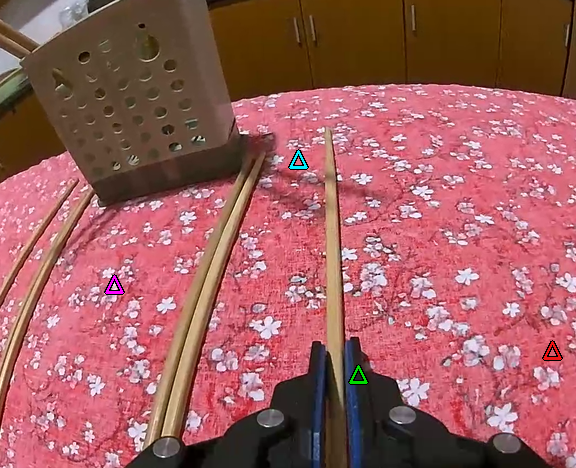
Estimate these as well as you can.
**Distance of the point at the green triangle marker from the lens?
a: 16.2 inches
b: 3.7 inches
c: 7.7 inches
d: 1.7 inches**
b: 3.7 inches

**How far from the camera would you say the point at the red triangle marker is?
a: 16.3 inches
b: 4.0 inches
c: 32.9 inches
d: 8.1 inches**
b: 4.0 inches

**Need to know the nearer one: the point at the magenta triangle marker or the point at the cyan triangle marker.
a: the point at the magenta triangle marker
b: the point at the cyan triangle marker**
a: the point at the magenta triangle marker

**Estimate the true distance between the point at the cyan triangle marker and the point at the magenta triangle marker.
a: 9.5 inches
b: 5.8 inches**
b: 5.8 inches

